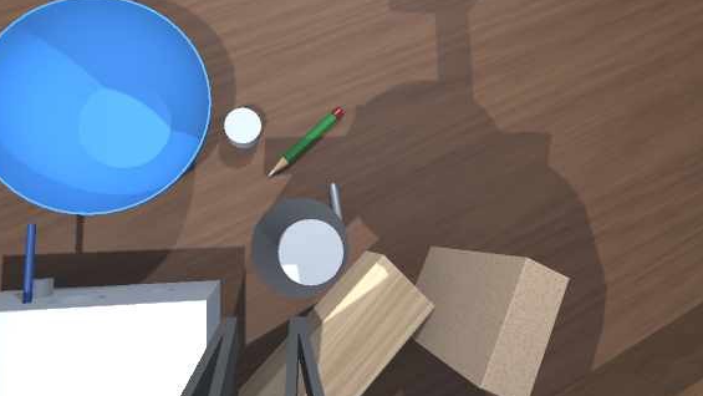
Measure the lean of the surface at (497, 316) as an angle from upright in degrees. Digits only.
0

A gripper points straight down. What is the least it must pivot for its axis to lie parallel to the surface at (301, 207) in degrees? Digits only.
24

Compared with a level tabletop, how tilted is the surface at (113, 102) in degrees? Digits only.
0

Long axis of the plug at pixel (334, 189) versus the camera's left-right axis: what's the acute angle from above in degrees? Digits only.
81

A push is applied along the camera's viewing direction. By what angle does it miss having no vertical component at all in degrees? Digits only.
78

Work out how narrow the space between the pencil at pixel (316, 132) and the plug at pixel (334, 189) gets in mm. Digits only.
37

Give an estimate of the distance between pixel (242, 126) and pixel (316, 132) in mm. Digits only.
65

